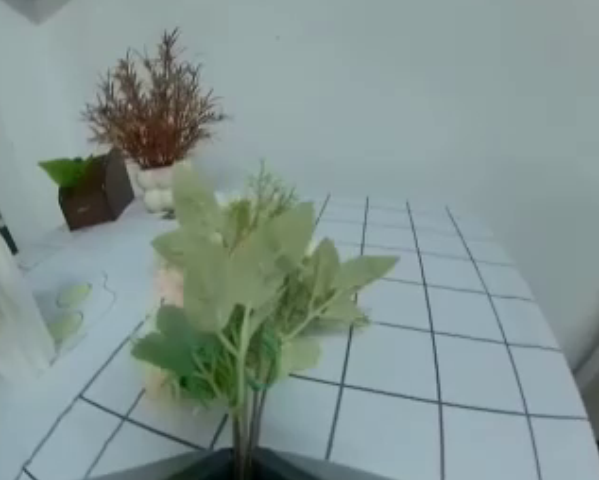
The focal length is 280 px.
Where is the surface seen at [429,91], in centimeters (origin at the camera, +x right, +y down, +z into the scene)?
(23.5, -27.0, 49.6)

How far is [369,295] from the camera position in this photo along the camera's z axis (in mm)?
266

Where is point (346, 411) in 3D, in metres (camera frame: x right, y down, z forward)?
(0.033, 0.106, 0.160)

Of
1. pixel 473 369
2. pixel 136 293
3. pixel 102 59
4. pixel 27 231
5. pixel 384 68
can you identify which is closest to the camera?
pixel 473 369

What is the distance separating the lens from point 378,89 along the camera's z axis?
1.711 feet

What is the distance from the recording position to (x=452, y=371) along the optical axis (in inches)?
7.41

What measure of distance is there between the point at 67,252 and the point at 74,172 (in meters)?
0.174

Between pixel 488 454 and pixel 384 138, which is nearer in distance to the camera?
pixel 488 454

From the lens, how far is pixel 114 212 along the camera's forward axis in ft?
1.582

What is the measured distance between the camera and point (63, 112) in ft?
2.405

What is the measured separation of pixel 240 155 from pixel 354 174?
257 millimetres

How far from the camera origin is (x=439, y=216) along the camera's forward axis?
44.4 cm

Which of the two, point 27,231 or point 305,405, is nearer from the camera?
point 305,405

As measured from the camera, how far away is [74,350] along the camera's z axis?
19.4 cm

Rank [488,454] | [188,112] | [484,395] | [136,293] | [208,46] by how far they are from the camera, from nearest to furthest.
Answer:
[488,454] → [484,395] → [136,293] → [188,112] → [208,46]

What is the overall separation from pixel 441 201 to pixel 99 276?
610 millimetres

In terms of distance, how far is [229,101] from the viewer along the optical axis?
60.6 centimetres

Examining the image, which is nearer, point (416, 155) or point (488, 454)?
point (488, 454)

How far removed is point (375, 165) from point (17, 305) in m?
0.596

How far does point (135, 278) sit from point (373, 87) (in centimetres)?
51.3

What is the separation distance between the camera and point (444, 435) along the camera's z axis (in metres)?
0.143

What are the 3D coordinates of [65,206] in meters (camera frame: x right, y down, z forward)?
(-0.436, -0.086, 0.441)

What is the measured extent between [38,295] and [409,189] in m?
0.656
